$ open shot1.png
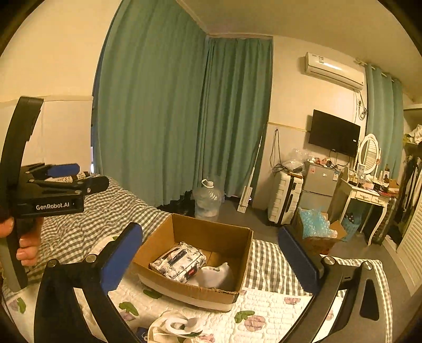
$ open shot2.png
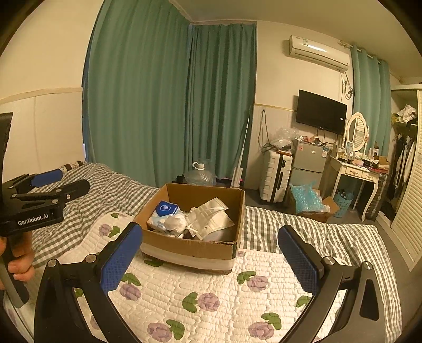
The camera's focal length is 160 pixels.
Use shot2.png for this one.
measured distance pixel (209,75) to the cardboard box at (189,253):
225 centimeters
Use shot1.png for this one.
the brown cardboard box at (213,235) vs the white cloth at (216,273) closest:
the white cloth
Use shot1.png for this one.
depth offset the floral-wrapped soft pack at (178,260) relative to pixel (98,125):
-45 centimeters
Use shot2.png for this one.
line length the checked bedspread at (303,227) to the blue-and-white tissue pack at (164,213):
44 centimeters
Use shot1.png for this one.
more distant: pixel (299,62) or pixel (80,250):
pixel (299,62)
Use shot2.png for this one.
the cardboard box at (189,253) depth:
28 centimeters
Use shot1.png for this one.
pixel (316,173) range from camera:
145 centimeters
